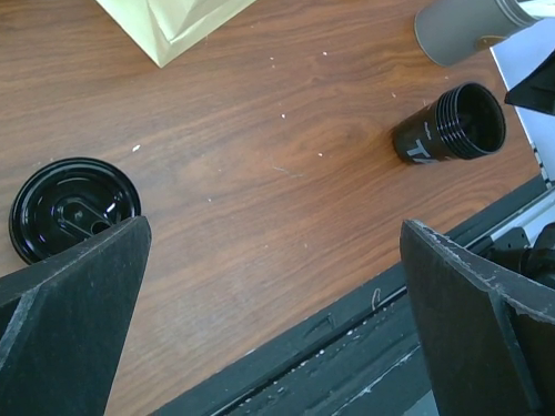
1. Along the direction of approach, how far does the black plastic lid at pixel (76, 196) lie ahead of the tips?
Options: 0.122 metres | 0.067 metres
0.122 metres
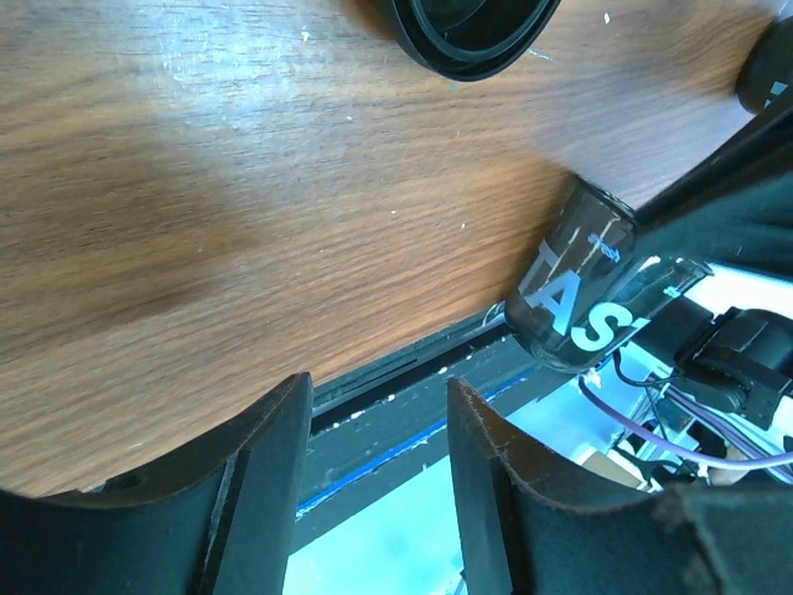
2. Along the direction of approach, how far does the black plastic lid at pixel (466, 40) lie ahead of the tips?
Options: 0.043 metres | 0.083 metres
0.083 metres
